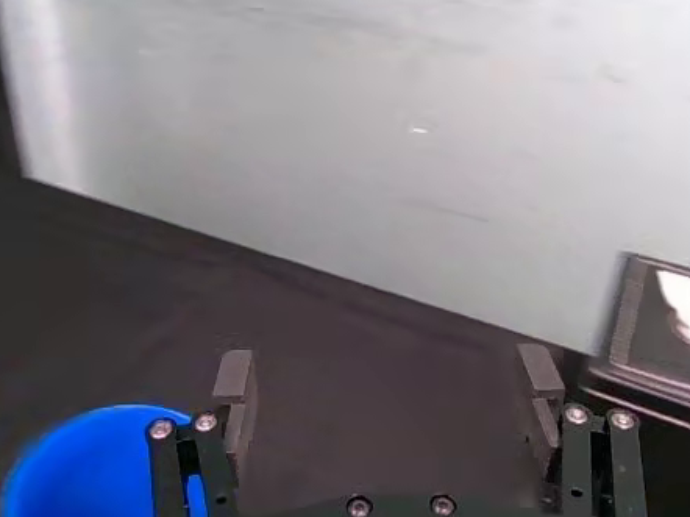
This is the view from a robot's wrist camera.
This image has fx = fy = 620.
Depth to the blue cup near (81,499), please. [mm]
216 millimetres

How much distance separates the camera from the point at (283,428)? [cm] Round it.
35 centimetres

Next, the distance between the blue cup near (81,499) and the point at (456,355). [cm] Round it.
26 centimetres

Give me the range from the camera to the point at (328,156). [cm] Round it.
76 centimetres

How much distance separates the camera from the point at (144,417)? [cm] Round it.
22 centimetres

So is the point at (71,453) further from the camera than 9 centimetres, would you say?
yes

